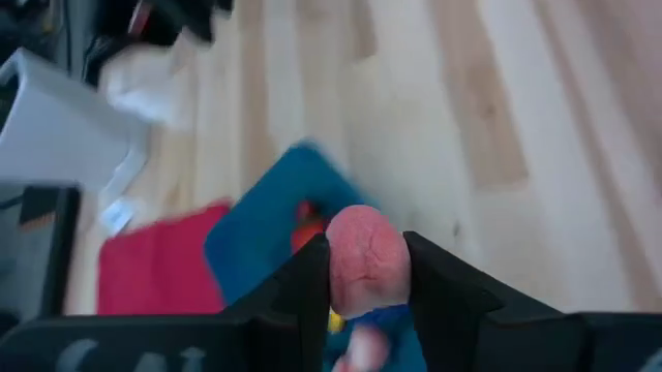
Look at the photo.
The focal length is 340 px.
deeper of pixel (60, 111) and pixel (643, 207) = Pixel (60, 111)
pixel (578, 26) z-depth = 24 cm
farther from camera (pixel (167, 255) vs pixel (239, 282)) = Pixel (167, 255)
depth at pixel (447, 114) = 27 cm
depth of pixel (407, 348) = 24 cm
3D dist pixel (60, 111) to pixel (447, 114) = 40 cm
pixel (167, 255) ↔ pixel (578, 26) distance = 44 cm
